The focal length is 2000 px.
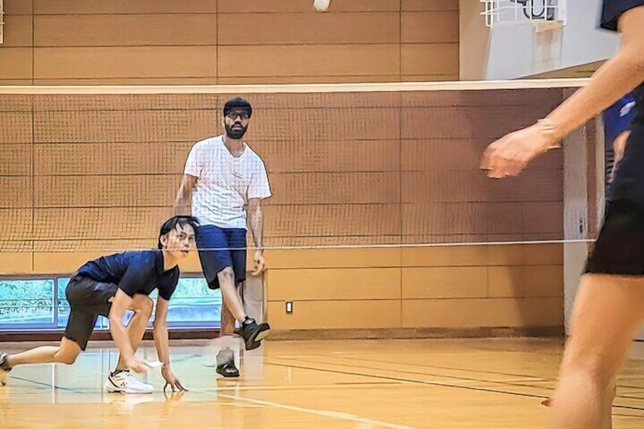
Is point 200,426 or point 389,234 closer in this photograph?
point 200,426

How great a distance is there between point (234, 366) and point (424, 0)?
24.3ft

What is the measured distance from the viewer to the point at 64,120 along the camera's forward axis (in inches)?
668

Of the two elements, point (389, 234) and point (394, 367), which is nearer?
point (394, 367)

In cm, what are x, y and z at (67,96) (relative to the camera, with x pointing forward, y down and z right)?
(1680, -100, -214)

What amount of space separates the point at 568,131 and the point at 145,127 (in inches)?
492

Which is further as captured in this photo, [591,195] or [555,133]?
[591,195]

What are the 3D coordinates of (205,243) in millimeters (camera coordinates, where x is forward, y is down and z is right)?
(12563, 182, -734)

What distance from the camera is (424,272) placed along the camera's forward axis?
757 inches

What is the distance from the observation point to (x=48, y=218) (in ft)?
56.2

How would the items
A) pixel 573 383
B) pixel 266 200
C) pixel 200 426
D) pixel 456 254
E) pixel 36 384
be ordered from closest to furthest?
pixel 573 383 → pixel 200 426 → pixel 36 384 → pixel 266 200 → pixel 456 254

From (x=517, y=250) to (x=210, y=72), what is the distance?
3.43 metres

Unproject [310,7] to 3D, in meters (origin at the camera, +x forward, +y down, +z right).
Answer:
(19.13, -1.99, -0.11)

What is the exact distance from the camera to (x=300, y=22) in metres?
19.1

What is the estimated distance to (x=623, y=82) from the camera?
11.2 feet

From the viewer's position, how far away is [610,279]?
3468 mm

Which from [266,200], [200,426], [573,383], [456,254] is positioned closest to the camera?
[573,383]

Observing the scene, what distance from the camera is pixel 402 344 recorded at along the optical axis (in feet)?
58.4

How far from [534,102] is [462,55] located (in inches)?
168

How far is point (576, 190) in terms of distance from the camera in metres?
15.5

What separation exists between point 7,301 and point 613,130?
11.8 meters

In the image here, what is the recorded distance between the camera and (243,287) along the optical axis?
18.9 metres

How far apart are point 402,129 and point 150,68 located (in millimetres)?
3933
